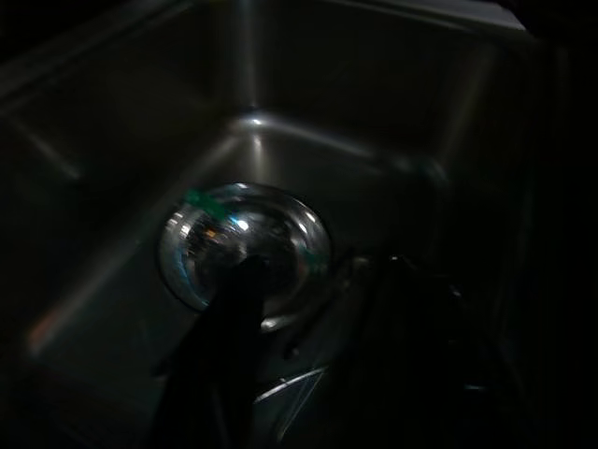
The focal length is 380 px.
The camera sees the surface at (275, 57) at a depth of 45 cm.
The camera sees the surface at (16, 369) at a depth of 31 cm.
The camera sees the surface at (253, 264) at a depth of 10 cm.
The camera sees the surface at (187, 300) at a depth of 33 cm.
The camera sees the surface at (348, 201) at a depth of 43 cm.
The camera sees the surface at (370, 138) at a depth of 47 cm.
